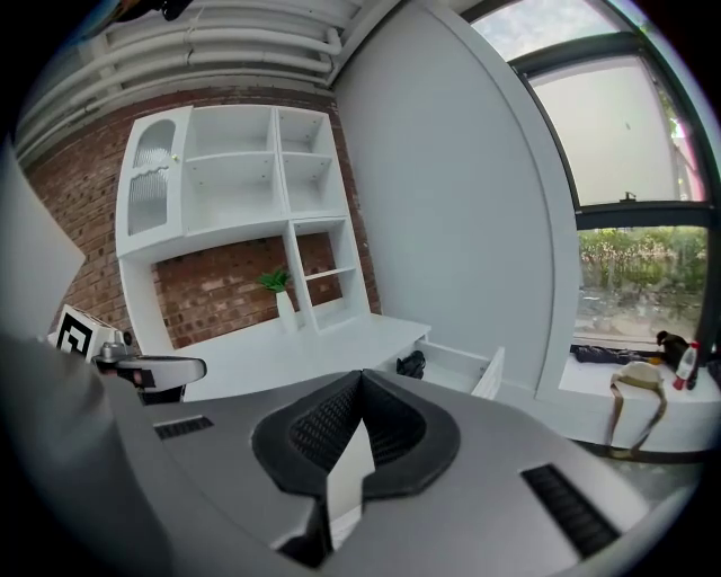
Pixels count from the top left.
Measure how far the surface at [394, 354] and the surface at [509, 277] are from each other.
563mm
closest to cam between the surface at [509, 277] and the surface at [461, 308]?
The surface at [509, 277]
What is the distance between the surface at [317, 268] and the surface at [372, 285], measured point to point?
445mm
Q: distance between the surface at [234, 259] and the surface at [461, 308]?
1205mm
